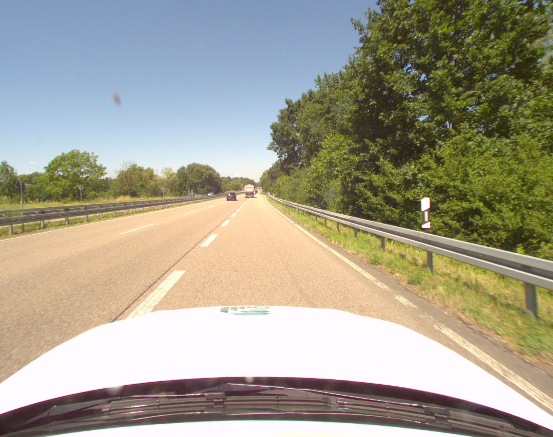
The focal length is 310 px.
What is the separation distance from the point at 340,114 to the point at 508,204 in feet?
26.8

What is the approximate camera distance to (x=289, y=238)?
10.7 meters

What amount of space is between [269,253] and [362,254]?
87.8 inches

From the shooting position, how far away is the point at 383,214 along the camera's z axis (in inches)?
442

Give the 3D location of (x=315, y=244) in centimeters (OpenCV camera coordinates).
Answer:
(108, 73, 946)

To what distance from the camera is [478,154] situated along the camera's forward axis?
349 inches

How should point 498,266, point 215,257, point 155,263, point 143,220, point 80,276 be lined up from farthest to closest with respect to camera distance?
point 143,220
point 215,257
point 155,263
point 80,276
point 498,266

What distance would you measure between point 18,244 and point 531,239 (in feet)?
45.3

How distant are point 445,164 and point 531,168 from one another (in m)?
1.62

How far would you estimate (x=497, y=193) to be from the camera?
7.80 meters

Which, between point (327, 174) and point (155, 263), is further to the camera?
point (327, 174)

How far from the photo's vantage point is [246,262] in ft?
23.2

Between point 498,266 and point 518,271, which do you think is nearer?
point 518,271

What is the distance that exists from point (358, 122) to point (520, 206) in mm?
7579

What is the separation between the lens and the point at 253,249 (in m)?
8.66

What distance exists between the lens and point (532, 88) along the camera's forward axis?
1062 centimetres

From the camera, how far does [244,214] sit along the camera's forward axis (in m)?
23.0

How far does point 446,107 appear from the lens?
926 cm

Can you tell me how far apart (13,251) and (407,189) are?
11.8m

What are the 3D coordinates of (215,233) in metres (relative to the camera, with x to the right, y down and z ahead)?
(-2.48, 0.56, 12.11)

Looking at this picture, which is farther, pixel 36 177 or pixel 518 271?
pixel 36 177

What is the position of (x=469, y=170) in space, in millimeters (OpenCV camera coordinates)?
(4593, -1189, 8003)

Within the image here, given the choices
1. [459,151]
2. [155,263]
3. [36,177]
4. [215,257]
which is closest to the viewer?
[155,263]
